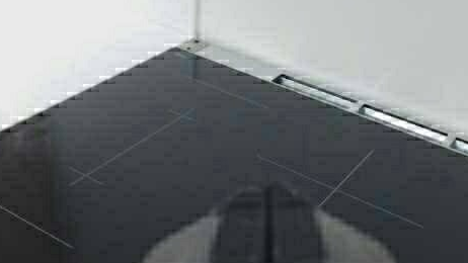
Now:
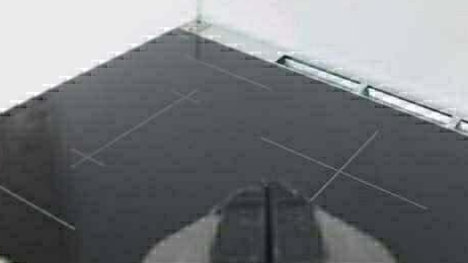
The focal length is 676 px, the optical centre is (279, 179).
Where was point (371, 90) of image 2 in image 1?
[365, 108]
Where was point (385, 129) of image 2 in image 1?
[380, 147]
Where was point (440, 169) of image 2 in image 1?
[434, 186]
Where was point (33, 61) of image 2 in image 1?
[31, 78]
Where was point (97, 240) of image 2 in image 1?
[96, 257]
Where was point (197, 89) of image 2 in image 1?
[193, 106]
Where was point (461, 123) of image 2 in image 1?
[456, 142]
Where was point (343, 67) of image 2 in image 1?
[335, 83]
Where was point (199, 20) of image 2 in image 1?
[196, 40]
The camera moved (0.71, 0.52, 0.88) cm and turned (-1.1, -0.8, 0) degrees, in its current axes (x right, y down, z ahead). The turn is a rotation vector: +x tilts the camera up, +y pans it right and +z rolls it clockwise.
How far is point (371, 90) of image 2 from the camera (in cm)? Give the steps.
Same point in image 1: (365, 108)
Lens distortion: small
Without the rotation = (365, 108) rotated by (1.1, 0.8, 0) degrees = (375, 95)
Parallax in y = 95 - 90 = 5 px, too small to triangulate
Estimated depth ≈ 98.2 cm
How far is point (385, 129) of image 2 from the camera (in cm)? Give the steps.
Same point in image 1: (380, 147)
Lens distortion: small
Without the rotation = (380, 147) rotated by (1.1, 0.8, 0) degrees = (390, 134)
Parallax in x = 390 - 385 = 5 px, too small to triangulate
Estimated depth ≈ 89.5 cm
